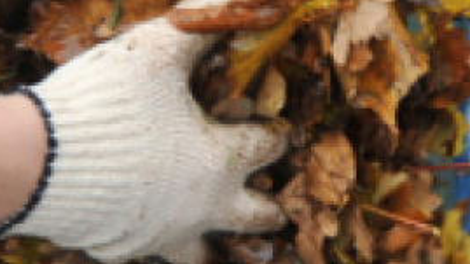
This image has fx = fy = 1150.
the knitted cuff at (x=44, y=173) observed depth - 54.7cm
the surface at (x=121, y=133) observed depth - 56.8cm
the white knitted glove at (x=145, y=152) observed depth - 57.3cm
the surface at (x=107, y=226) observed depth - 57.9cm
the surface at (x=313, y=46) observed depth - 58.1cm
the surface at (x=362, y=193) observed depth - 60.8cm
